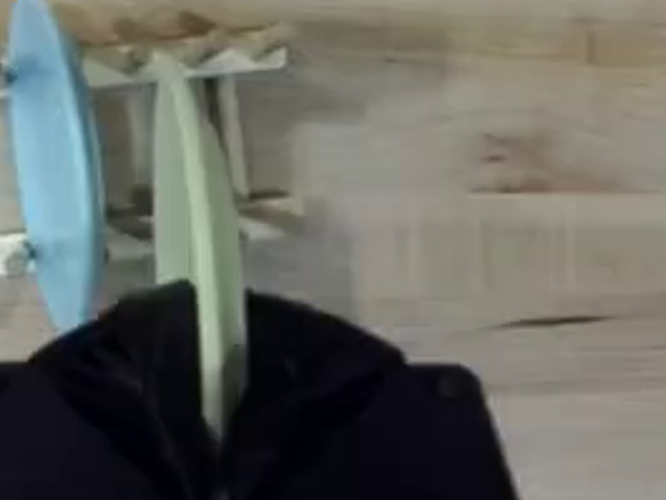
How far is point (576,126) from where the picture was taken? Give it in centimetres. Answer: ~42.5 centimetres
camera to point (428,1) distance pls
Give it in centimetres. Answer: ~39.8 centimetres
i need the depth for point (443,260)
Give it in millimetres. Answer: ~412 millimetres
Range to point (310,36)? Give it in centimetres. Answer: ~38.4 centimetres
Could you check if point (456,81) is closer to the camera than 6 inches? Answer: No
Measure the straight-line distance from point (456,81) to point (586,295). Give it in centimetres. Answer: ~11.5 centimetres
